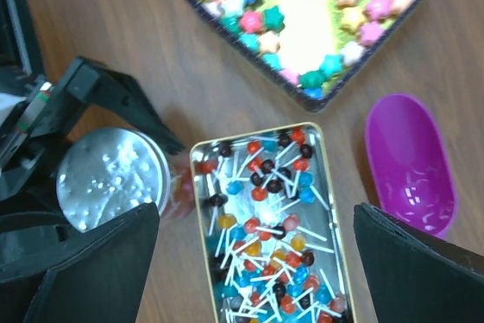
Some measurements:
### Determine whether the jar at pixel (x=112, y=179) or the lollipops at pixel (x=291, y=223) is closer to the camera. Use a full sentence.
Comparing how far the jar at pixel (x=112, y=179) and the lollipops at pixel (x=291, y=223) are from the camera, the nearer is the jar.

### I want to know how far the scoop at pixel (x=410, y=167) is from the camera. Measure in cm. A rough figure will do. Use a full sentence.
The range from the camera to the scoop at pixel (x=410, y=167) is 30 cm.

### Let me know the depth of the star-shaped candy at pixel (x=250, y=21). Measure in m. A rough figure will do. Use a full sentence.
The distance from the camera to the star-shaped candy at pixel (x=250, y=21) is 0.33 m.

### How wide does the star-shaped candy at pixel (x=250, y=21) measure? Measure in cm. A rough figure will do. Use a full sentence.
The real width of the star-shaped candy at pixel (x=250, y=21) is roughly 2 cm.

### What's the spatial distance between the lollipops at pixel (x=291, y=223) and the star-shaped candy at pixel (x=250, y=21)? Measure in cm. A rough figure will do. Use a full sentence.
Measured point to point, the lollipops at pixel (x=291, y=223) and the star-shaped candy at pixel (x=250, y=21) are 20 cm apart.

